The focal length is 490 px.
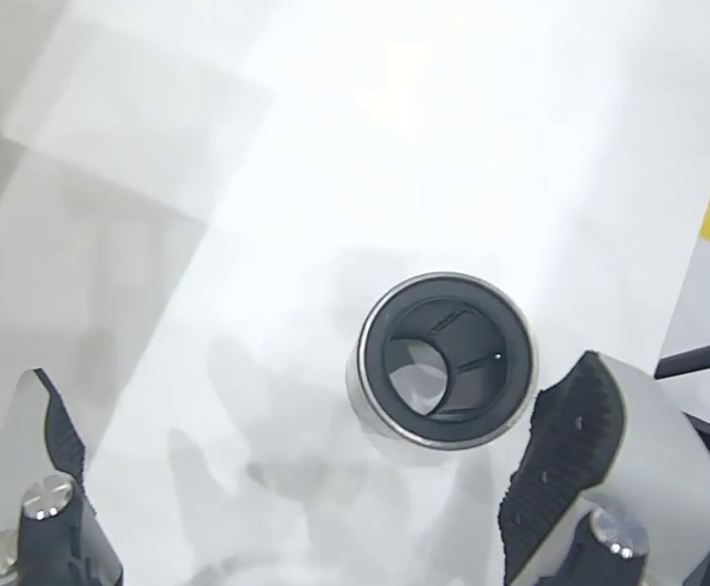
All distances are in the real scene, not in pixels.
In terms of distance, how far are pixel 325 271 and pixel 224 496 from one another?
105 mm

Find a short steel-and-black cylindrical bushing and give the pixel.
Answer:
[444,373]

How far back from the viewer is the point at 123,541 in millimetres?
184

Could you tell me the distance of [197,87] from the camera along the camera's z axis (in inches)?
9.31

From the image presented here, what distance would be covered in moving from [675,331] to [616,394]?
0.95m

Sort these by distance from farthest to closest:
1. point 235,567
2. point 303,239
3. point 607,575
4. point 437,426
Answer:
point 303,239
point 235,567
point 437,426
point 607,575

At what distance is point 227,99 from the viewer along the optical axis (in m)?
0.23

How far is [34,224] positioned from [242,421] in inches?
5.34

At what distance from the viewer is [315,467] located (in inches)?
7.68

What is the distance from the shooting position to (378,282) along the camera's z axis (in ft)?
0.71

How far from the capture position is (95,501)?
187 mm

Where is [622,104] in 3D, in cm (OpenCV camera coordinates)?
(12.5, -8.8, 24.2)

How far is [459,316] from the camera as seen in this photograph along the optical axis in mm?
150

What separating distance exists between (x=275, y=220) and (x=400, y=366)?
0.282 ft

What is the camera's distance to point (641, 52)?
0.25 metres

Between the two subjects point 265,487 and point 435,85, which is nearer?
point 265,487

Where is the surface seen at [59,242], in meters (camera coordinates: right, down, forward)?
(-0.138, -0.024, 0.215)

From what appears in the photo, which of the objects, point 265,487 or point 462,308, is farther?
point 265,487
